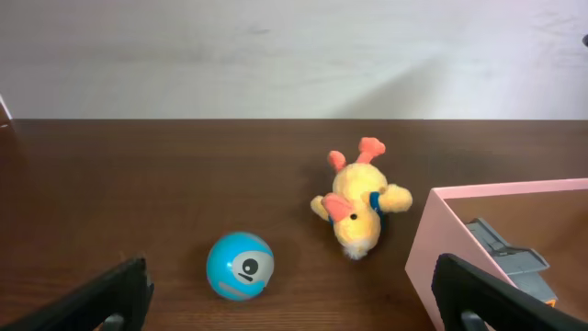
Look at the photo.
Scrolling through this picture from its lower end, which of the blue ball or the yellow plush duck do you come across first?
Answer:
The blue ball
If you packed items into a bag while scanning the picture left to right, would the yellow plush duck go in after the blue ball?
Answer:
Yes
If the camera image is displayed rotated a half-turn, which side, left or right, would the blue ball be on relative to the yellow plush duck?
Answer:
Right
